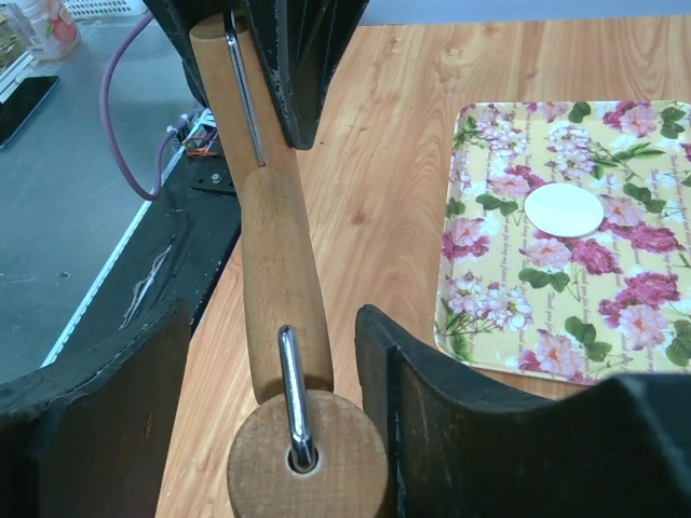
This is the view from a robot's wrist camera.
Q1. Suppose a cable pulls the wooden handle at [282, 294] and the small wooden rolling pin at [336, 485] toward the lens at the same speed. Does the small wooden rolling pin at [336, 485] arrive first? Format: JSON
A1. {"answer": "yes"}

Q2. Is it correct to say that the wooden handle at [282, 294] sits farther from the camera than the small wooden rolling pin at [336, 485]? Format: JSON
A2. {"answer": "yes"}

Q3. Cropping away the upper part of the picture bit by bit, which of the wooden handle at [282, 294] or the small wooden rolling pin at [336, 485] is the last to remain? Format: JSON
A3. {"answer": "the small wooden rolling pin"}

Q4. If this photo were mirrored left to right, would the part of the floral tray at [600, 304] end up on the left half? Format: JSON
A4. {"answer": "yes"}

